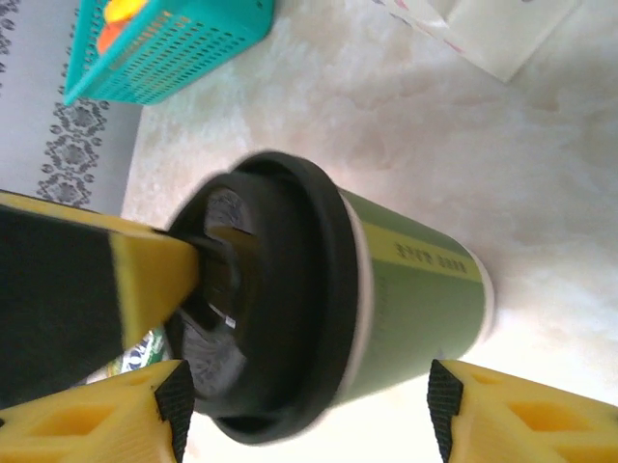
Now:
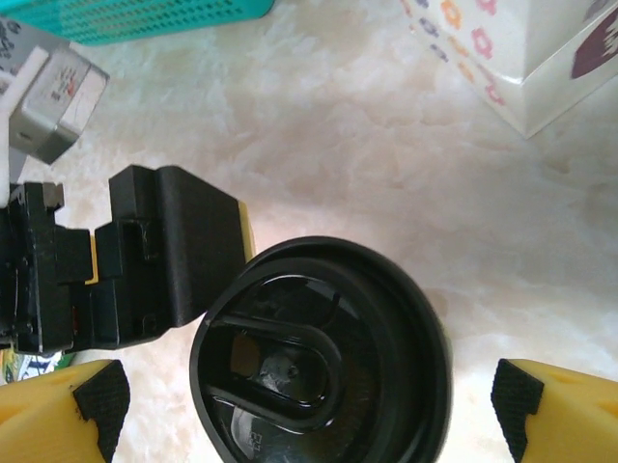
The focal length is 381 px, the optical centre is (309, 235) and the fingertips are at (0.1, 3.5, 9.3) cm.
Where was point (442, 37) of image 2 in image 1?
[386, 2]
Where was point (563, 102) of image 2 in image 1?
[535, 30]
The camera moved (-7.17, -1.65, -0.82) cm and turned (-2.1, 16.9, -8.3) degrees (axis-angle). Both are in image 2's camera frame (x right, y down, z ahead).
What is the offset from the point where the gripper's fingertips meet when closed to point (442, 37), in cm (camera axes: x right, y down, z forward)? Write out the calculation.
In image 1: (386, 2)
Lens distortion: small
Corrected for the turn = (386, 2) rotated by (2.1, -16.9, 8.3) degrees = (307, -5)
Parallax in x = 307 - 442 = -135 px
Pixels from centre = 307 - 309 = -2 px
Depth = (focal length · move right - pixels from centre · move ahead) / parallax = (381 · (-7.17) - (-2) · (-0.82)) / (-135) = (-2731.77 - 1.64) / (-135) = -2733.41 / (-135) = 20.2 cm
Right of the camera ≈ 7.2 cm
Down from the camera ≈ -10.7 cm
Offset = (right, down, depth) - fingertips = (7.2, -10.7, 20.2) - (0.1, 3.5, 9.3) = (7.1, -14.2, 10.9) cm
Between the fingers? no
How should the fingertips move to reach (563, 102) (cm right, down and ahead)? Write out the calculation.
In image 1: (535, 30)
Lens distortion: small
Corrected for the turn = (535, 30) rotated by (2.1, -16.9, 8.3) degrees = (429, 62)
Parallax in x = 429 - 563 = -134 px
Pixels from centre = 429 - 309 = 120 px
Depth = (focal length · move right - pixels from centre · move ahead) / parallax = (381 · (-7.17) - 120 · (-0.82)) / (-134) = (-2731.77 - (-98.4)) / (-134) = -2633.37 / (-134) = 19.7 cm
Right of the camera ≈ 13.4 cm
Down from the camera ≈ -6.9 cm
Offset = (right, down, depth) - fingertips = (13.4, -6.9, 19.7) - (0.1, 3.5, 9.3) = (13.3, -10.4, 10.4) cm
Between the fingers? no
